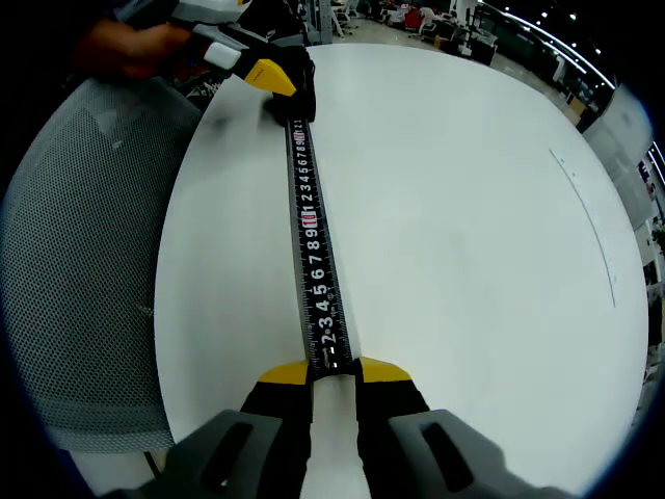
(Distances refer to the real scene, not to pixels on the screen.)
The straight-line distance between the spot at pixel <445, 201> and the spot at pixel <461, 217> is 2.0 cm.
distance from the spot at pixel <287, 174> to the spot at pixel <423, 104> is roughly 21.5 cm
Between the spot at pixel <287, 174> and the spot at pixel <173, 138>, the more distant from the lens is the spot at pixel <173, 138>.
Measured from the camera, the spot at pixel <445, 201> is 16.7 cm away.
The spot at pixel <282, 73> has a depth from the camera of 14.4 cm.
